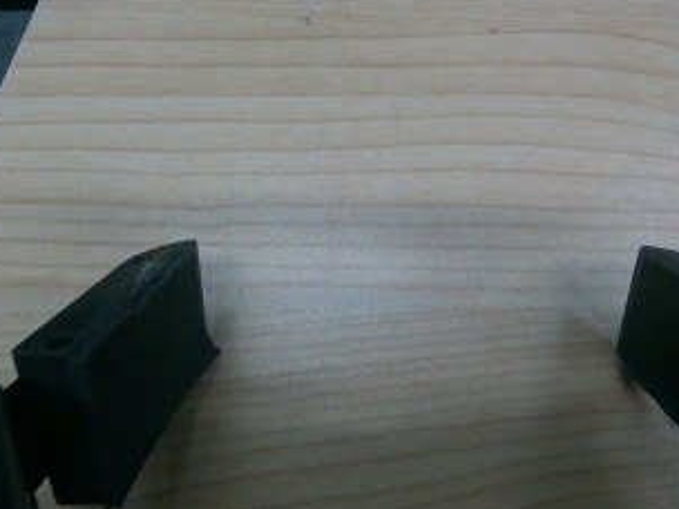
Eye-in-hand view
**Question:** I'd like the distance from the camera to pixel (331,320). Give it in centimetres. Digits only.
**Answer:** 10.2

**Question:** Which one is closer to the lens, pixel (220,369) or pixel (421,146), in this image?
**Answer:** pixel (220,369)

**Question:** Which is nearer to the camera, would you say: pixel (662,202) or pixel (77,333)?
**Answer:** pixel (77,333)

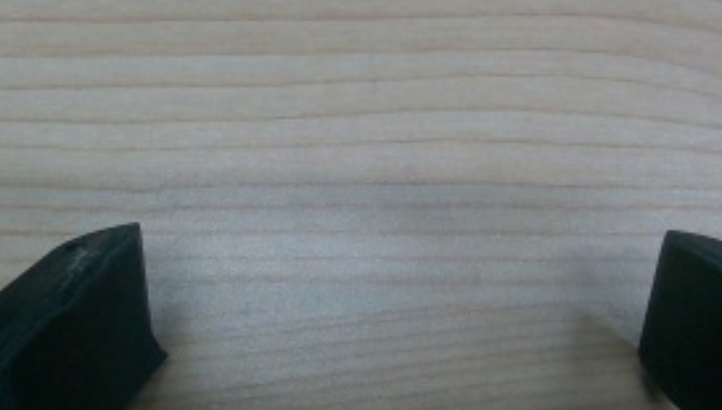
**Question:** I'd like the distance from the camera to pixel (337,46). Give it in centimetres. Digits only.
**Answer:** 13.2

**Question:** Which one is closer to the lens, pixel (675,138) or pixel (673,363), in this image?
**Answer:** pixel (673,363)

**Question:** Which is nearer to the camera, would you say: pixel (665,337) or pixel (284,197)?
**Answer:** pixel (665,337)

